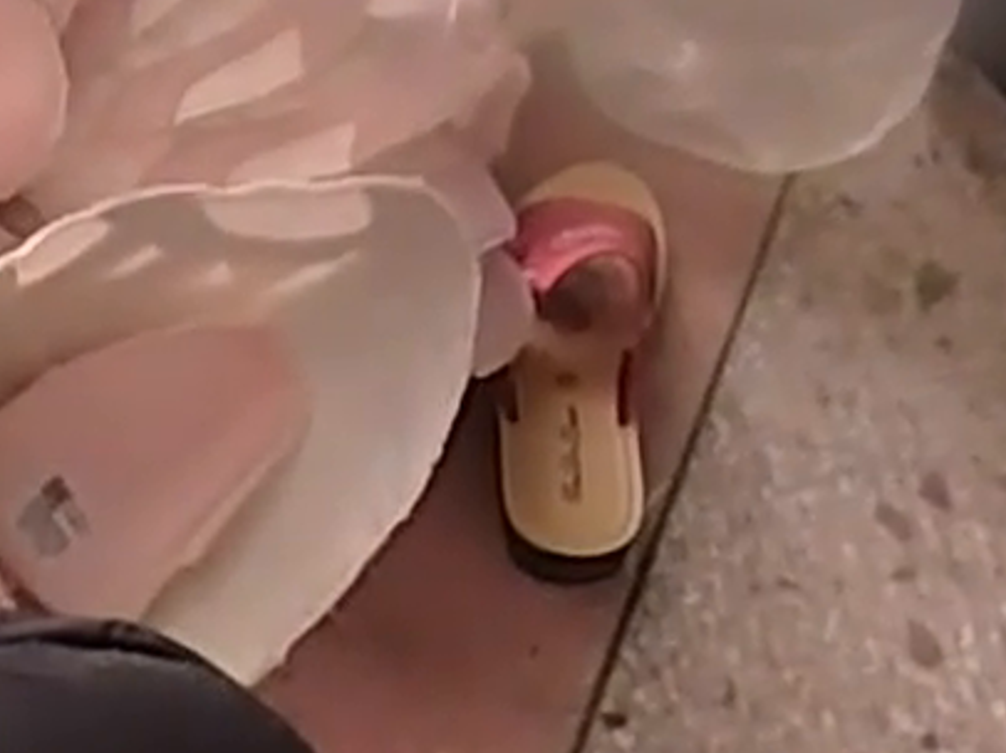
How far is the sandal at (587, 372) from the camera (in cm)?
86.1
